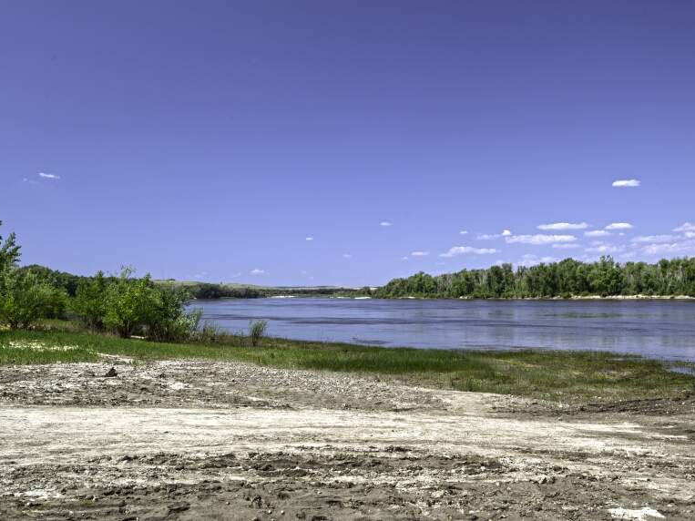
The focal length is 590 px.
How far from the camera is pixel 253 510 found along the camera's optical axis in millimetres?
7445

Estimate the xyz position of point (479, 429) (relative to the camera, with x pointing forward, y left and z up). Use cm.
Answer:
(1360, -302, -387)

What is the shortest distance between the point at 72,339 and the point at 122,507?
29841 millimetres

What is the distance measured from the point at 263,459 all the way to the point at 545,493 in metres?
4.45

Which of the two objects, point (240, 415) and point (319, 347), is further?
point (319, 347)

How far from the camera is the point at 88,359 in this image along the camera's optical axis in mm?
25089

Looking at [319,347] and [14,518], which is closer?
[14,518]

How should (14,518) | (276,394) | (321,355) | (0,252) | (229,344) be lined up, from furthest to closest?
(0,252), (229,344), (321,355), (276,394), (14,518)

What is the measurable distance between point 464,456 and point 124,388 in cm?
1155

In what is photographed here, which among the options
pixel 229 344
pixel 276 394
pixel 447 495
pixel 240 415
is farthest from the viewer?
pixel 229 344

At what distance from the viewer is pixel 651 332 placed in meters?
60.9

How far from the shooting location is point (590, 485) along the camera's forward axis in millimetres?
8906

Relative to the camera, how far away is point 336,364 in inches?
1244

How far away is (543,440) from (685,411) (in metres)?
9.20

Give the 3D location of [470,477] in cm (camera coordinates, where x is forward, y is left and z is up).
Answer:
(914, -189, -334)

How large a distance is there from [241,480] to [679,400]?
18.5 m

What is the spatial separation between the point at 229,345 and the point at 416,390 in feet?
78.8

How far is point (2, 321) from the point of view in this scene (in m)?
42.2

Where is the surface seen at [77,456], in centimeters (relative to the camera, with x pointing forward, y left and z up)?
(962, 435, -317)

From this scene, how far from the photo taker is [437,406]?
18565mm

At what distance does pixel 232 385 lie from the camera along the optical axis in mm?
20670

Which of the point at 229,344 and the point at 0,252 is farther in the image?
the point at 0,252

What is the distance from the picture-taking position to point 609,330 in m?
64.9
